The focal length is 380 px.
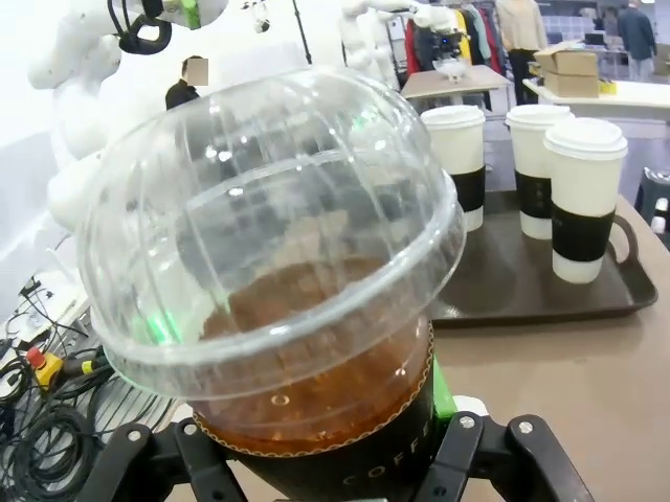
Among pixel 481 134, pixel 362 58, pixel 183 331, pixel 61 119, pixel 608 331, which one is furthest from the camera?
pixel 362 58

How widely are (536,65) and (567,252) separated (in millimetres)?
1540

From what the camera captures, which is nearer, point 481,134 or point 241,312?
point 241,312

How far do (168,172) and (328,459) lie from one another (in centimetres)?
7.4

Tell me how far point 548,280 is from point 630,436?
214 mm

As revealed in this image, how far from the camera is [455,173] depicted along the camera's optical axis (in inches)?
18.08

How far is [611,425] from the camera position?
0.226m

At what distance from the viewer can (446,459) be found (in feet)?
0.262

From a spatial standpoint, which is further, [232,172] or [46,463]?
[46,463]

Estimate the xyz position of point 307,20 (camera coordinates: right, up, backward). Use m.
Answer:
(-0.181, 1.539, -2.082)

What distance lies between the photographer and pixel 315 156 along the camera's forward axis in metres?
0.072

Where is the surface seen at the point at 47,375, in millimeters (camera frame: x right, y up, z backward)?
(-613, -245, -613)

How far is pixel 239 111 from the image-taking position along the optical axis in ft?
0.240

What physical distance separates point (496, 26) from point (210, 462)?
14.222 ft

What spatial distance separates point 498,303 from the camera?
38.1cm

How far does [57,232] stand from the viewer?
91.8 centimetres

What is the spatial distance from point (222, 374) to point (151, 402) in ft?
2.045

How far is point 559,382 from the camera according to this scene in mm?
280

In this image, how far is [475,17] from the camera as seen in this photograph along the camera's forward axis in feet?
9.609

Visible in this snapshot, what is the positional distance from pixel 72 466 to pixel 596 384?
715 millimetres

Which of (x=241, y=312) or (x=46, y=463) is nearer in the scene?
(x=241, y=312)

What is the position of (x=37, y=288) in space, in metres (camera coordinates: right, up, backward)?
(-0.902, -0.082, -0.891)

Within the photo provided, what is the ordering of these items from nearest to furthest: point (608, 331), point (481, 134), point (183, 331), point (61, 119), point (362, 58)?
point (183, 331) → point (608, 331) → point (481, 134) → point (61, 119) → point (362, 58)
